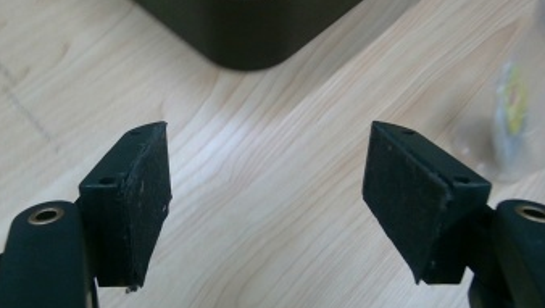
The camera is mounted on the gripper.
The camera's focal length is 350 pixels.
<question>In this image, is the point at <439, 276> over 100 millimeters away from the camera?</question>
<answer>no</answer>
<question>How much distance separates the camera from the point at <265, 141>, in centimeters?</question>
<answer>22.2</answer>
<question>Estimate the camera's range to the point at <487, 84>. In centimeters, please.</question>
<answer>25.5</answer>
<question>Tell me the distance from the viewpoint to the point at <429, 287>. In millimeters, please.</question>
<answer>186</answer>
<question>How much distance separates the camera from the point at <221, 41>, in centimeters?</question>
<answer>22.7</answer>
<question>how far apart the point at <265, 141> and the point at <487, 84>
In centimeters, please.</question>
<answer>16.3</answer>
